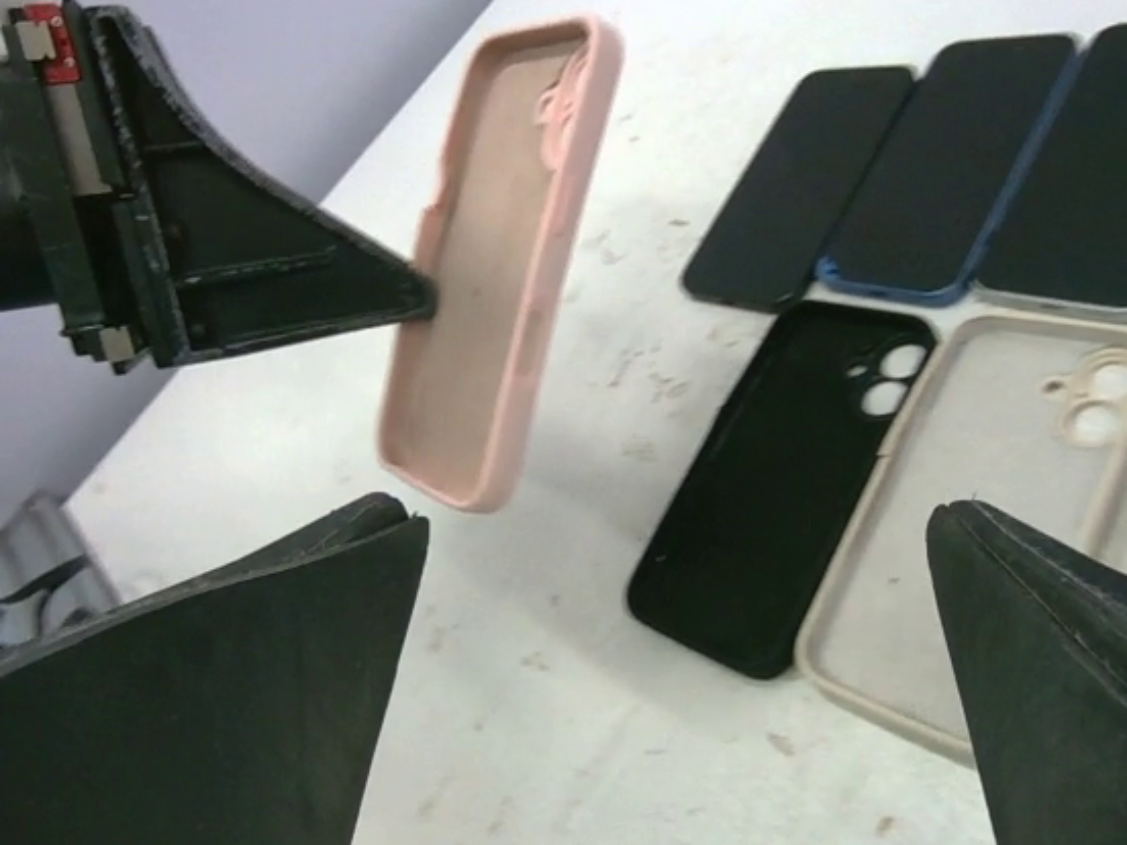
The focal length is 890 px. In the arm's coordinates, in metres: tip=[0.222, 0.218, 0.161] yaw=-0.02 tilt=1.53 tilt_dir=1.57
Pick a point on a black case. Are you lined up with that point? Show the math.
Black case: at (752, 523)
Where the gripper would land if lowered vertically: (942, 752)
Offset right in the image ≈ -0.058 m
Offset up in the image ≈ 0.094 m
Image right, in the arm's axes = (cos(yaw), sin(yaw)) = (cos(-0.02), sin(-0.02)) = (1.000, -0.020)
Image up, in the arm's axes = (-sin(yaw), cos(yaw)) = (0.020, 1.000)
Move = offset right × image right + offset up × image up = -0.058 × (1.000, -0.020) + 0.094 × (0.020, 1.000) = (-0.056, 0.095) m
Goal = tip + move = (0.222, 0.218) + (-0.056, 0.095) = (0.166, 0.313) m
Distance to move = √((-0.056)² + 0.095²) = 0.110 m
Lined up (within 0.02 m)? 0.110 ≥ 0.02, so no
